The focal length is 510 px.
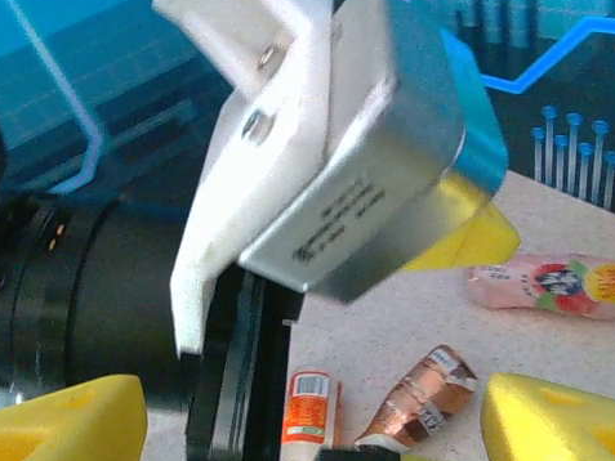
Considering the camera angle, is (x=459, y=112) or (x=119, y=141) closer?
(x=459, y=112)

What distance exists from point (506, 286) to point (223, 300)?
53.3 cm

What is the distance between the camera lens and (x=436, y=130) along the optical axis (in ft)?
0.220

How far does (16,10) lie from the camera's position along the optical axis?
622 millimetres

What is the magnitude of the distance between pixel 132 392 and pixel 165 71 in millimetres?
736

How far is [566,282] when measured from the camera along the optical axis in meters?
0.548

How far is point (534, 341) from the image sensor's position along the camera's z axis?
56.9 centimetres

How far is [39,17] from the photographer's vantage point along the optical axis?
2.094 ft

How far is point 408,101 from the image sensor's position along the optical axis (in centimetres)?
6.4

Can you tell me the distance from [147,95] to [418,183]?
0.754m

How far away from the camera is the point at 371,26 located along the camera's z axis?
0.073 m

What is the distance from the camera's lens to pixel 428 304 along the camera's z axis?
0.652 meters

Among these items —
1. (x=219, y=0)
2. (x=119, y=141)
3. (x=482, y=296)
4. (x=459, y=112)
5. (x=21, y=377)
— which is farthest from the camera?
(x=119, y=141)

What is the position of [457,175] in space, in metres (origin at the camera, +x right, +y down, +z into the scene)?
(0.021, -0.008, 0.070)

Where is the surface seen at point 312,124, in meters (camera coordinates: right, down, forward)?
(0.001, -0.015, 0.069)

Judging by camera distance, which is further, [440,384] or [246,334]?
[440,384]

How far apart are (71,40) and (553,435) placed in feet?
2.464

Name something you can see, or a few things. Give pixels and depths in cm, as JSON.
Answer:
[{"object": "pink bottle", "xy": [561, 286], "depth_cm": 55.1}]
